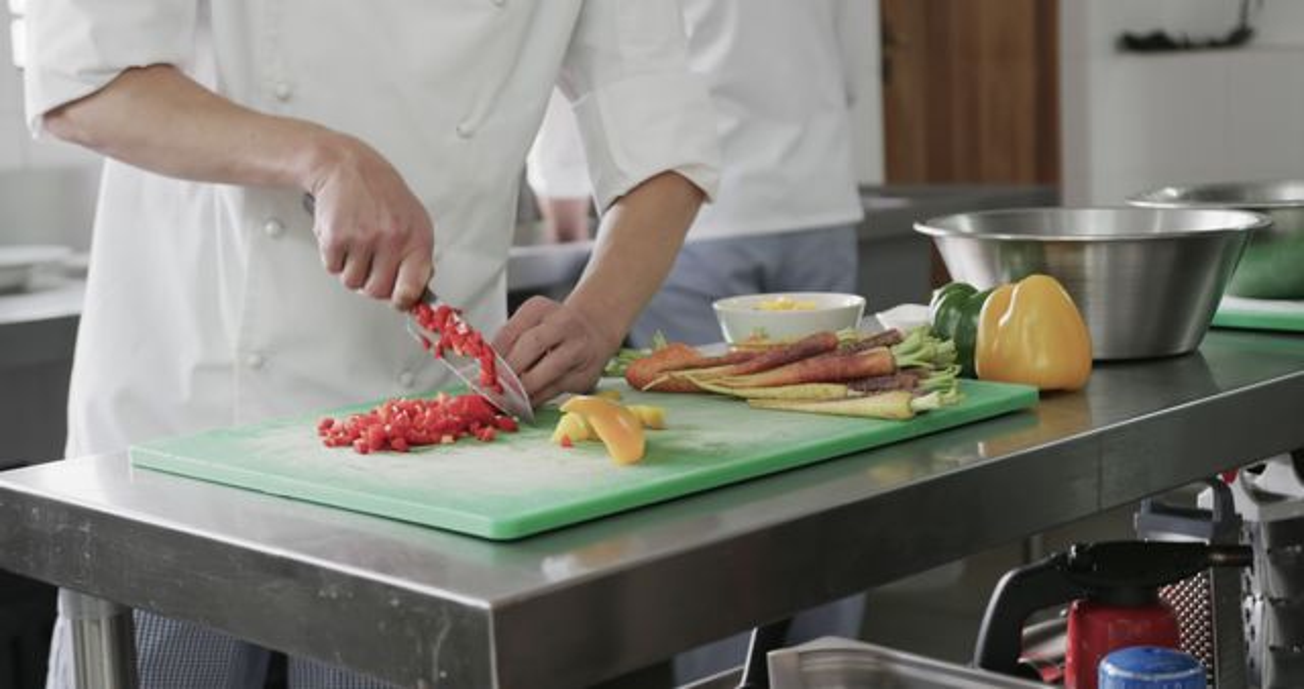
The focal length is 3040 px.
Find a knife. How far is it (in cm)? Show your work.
Location: (469, 363)
Endpoints: (304, 204), (532, 420)
Size in the image = √((532 − 304)² + (420 − 204)²) = 314 px
Actual size ≈ 31.6 cm
Distance from the camera = focal length × actual size ÷ size in the image = 3040 × 31.6 ÷ 314 = 305.9 cm
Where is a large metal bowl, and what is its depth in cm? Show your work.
Location: (1107, 266)
Endpoints: (915, 229), (1225, 282)
Size in the image = √((1225 − 915)² + (282 − 229)²) = 314 px
Actual size ≈ 34.2 cm
Distance from the camera = focal length × actual size ÷ size in the image = 3040 × 34.2 ÷ 314 = 331.1 cm
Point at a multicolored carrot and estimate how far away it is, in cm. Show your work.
Location: (820, 369)
Endpoints: (716, 382), (893, 359)
Size in the image = √((893 − 716)² + (382 − 359)²) = 178 px
Actual size ≈ 18.0 cm
Distance from the camera = focal length × actual size ÷ size in the image = 3040 × 18.0 ÷ 178 = 307.4 cm
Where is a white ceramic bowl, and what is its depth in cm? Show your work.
Location: (787, 321)
Endpoints: (718, 319), (862, 308)
Size in the image = √((862 − 718)² + (319 − 308)²) = 144 px
Actual size ≈ 16.0 cm
Distance from the camera = focal length × actual size ÷ size in the image = 3040 × 16.0 ÷ 144 = 337.8 cm
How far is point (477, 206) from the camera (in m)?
3.695
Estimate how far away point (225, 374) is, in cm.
357.8
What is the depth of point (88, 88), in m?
3.340
